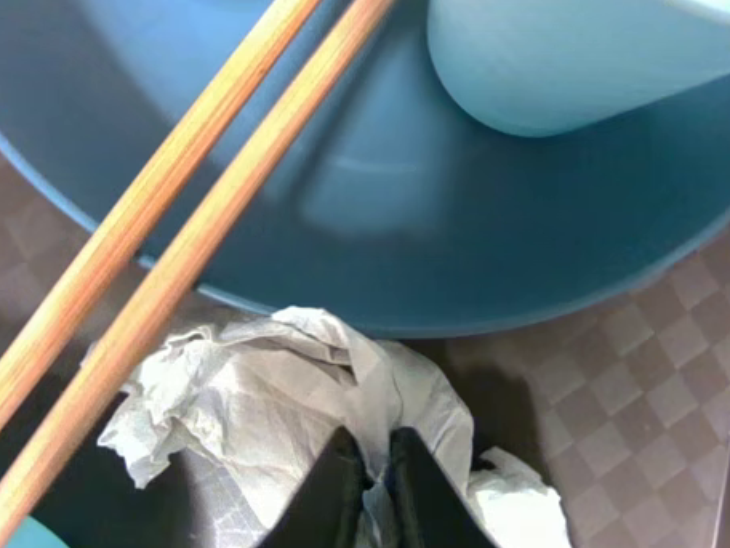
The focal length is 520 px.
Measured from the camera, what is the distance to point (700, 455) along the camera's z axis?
149 mm

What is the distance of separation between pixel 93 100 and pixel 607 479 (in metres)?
0.167

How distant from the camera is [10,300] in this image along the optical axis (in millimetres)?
138

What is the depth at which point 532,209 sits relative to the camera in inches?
5.12

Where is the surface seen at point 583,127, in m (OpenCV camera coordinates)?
(0.058, -0.039, 0.137)

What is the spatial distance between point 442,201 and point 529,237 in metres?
0.026

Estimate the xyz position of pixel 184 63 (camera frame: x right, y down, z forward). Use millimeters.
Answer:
(-49, -57, 140)

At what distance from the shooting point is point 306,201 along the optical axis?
0.446 ft

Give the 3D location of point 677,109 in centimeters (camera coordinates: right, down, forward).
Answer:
(7.6, -4.0, 12.4)

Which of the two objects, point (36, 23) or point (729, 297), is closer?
point (36, 23)

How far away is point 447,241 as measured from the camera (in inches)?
5.11

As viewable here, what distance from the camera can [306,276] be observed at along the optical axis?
113mm

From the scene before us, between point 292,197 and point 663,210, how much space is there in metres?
0.087

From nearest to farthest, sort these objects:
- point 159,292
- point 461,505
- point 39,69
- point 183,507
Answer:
point 461,505 < point 159,292 < point 39,69 < point 183,507

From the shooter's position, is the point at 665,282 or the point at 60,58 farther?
the point at 665,282

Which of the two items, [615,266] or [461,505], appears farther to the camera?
[615,266]

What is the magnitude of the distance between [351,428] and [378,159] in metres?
0.082

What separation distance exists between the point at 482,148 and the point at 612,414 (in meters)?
0.084

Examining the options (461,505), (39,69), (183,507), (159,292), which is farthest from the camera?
(183,507)

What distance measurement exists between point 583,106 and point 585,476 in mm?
102

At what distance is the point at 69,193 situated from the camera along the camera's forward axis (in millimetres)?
96

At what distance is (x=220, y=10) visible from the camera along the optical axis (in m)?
0.141

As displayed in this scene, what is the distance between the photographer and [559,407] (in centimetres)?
14.7
